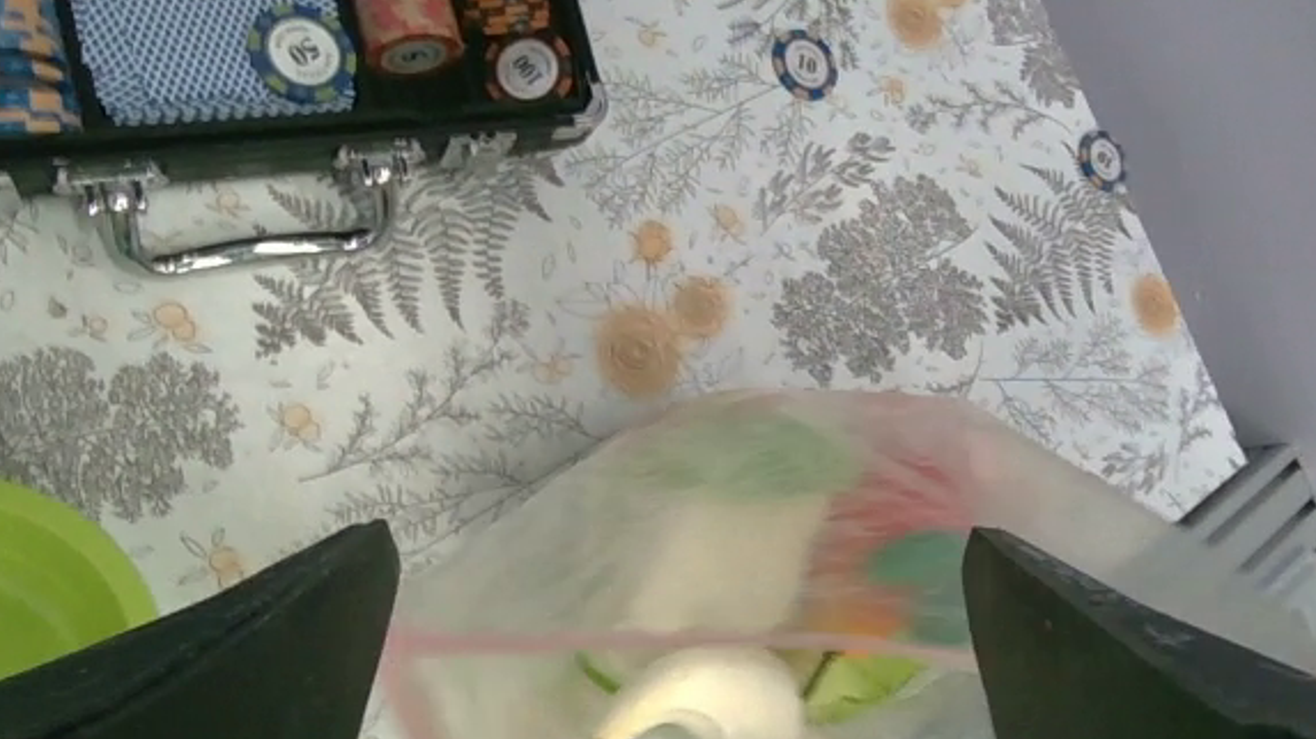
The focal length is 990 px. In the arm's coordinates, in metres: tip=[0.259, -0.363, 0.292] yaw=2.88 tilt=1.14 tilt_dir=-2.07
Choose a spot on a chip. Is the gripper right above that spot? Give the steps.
Chip: pixel (302, 53)
Where the gripper would land: (361, 594)
Gap right in the picture ≈ -0.043 m
Gap up in the picture ≈ 0.207 m
Picture right, in the arm's axes = (cos(yaw), sin(yaw)) = (cos(2.88), sin(2.88)) = (-0.966, 0.259)
Picture up, in the arm's axes = (-sin(yaw), cos(yaw)) = (-0.259, -0.966)
Move = gap right · picture right + gap up · picture up = -0.043 · (-0.966, 0.259) + 0.207 · (-0.259, -0.966) = (-0.012, -0.211) m
Target = tip + move = (0.259, -0.363) + (-0.012, -0.211) = (0.247, -0.574) m
Distance to move = √((-0.012)² + (-0.211)²) = 0.211 m
Lined up (within 0.02 m)? 0.211 ≥ 0.02, so no
